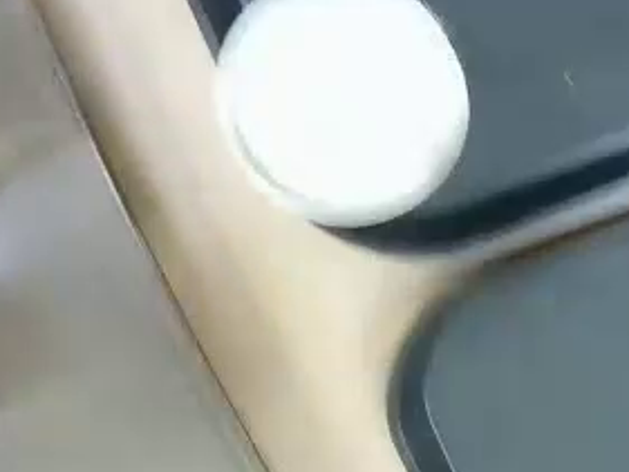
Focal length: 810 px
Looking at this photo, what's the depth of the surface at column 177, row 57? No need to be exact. 29 cm
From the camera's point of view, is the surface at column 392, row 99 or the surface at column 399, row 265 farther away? the surface at column 399, row 265
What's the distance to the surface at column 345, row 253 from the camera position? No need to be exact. 30 cm
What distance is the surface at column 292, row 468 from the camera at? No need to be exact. 33 cm
